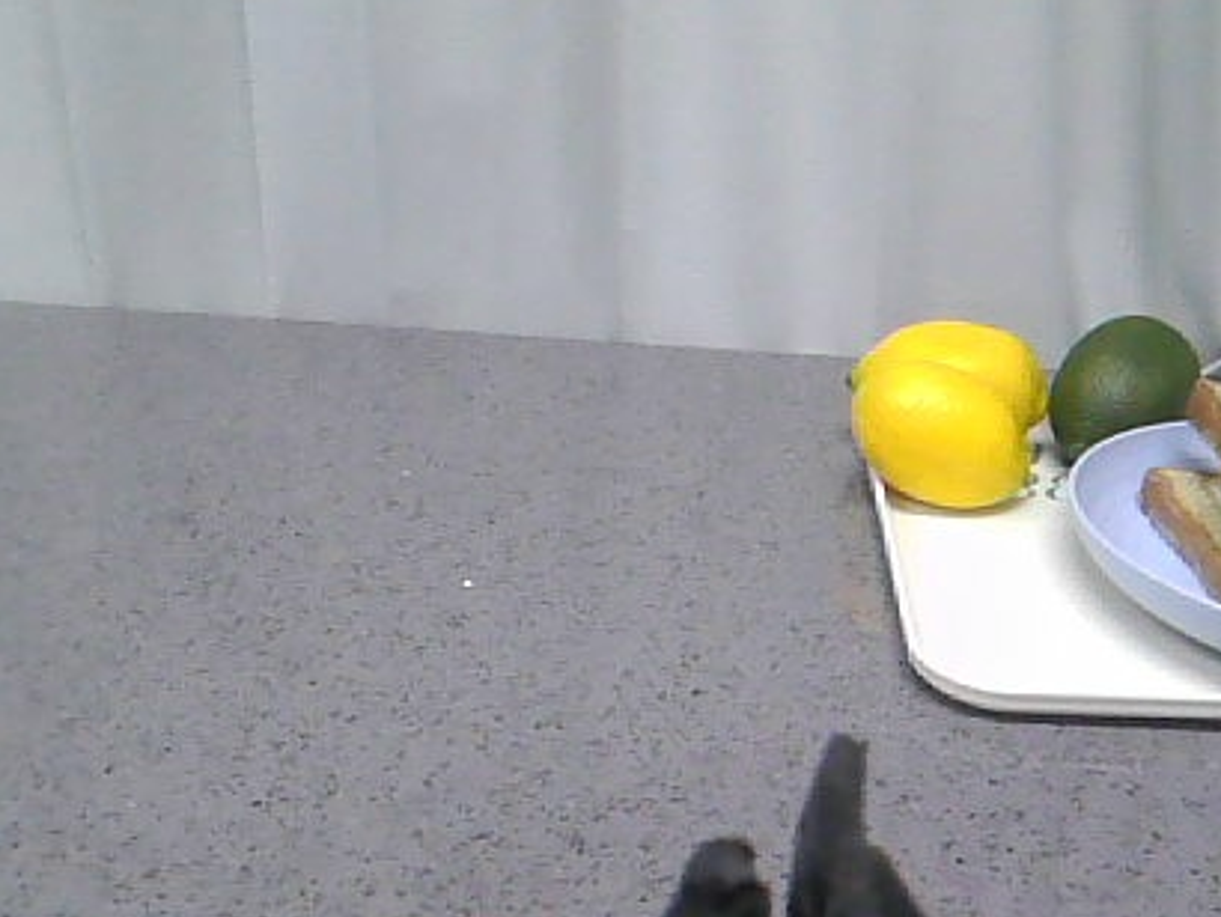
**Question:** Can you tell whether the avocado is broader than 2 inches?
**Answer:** yes

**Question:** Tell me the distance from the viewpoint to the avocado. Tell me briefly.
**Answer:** About 26.2 inches.

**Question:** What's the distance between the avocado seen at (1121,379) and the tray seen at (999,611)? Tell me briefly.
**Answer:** Close to 6.1 inches.

